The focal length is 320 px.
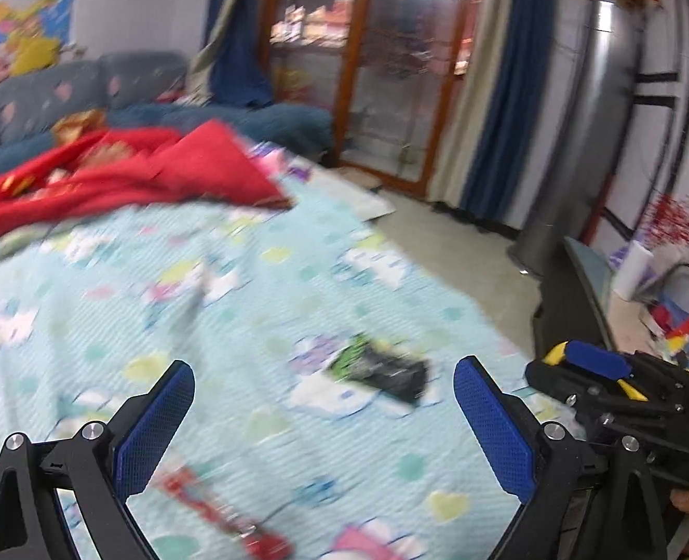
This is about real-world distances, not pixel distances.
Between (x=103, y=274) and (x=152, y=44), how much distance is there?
3.238 meters

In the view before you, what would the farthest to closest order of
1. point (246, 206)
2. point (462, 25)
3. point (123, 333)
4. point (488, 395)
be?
1. point (462, 25)
2. point (246, 206)
3. point (123, 333)
4. point (488, 395)

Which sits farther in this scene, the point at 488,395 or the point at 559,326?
the point at 559,326

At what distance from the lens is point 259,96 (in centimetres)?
204.0

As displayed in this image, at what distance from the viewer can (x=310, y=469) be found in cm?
17.6

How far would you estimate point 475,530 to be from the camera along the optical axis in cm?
14.6

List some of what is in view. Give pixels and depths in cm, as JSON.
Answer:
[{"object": "light blue cartoon-print bedspread", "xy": [61, 278], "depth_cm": 24.6}, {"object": "red wrapper", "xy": [228, 512], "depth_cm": 13.9}]

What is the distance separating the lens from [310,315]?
0.294 m

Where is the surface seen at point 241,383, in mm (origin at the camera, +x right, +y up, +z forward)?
(-75, -76, 218)

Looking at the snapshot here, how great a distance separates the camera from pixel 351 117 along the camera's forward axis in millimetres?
2330

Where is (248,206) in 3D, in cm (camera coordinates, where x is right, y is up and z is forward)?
(-14.0, 10.9, 44.9)

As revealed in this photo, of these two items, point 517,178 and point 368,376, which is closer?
point 368,376

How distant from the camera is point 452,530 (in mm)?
148

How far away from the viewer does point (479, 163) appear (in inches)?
69.93

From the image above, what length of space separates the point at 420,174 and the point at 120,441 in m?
2.466

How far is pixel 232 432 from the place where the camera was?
184 mm

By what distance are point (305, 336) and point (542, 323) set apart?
1.239 meters

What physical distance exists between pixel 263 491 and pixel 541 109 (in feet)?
7.442
